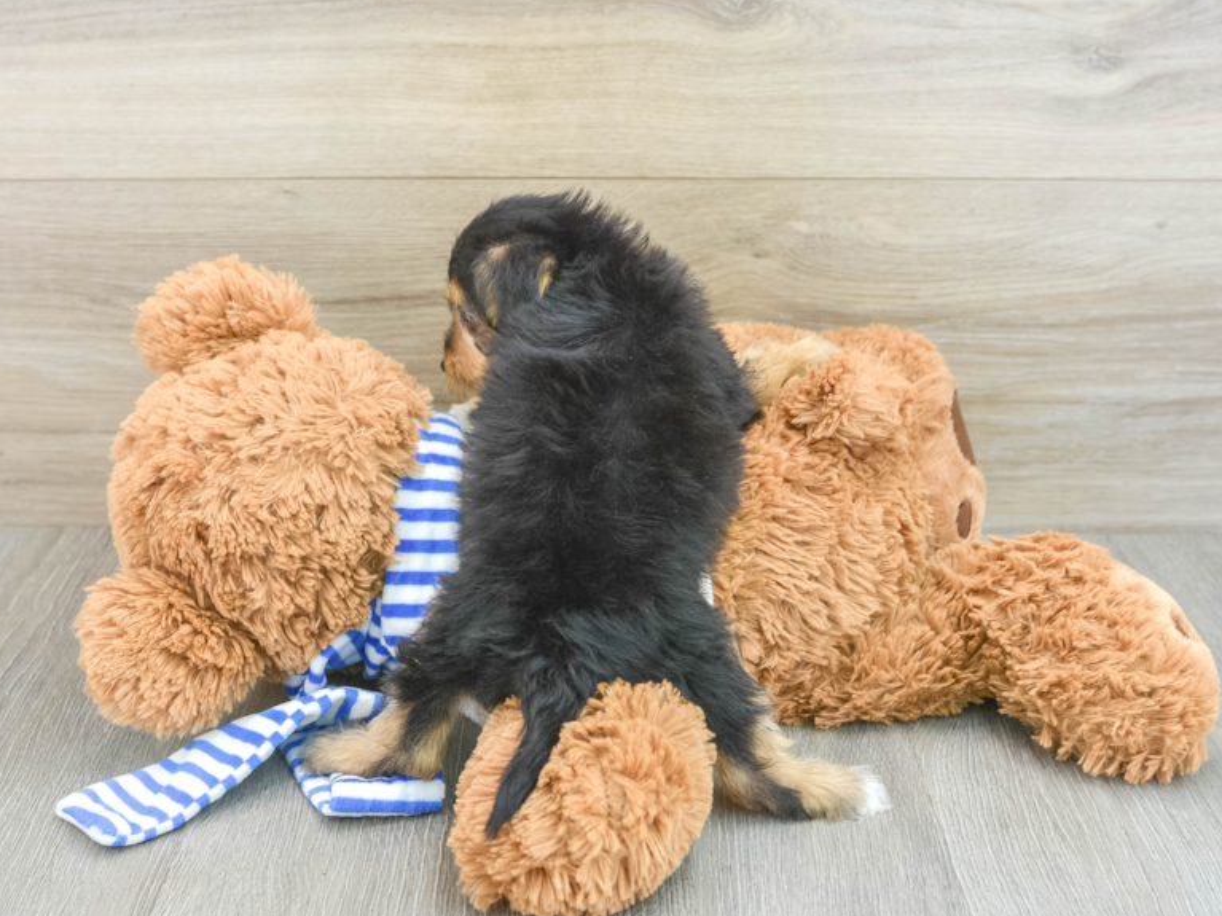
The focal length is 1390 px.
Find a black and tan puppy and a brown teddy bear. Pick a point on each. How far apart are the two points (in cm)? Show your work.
Black and tan puppy: at (587, 510), depth ≈ 51.8 cm
Brown teddy bear: at (786, 577), depth ≈ 58.4 cm
Gap across the image ≈ 8.9 cm
Depth gap = 58.4 - 51.8 = 6.6 cm
Total distance = √(gap across the image² + depth gap²) = √(8.9² + 6.6²) = 11.1 cm
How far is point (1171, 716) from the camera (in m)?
0.563
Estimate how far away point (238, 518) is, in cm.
54.8
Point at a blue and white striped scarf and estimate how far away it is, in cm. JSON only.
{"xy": [308, 690], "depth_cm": 58.8}
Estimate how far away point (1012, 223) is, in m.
0.702
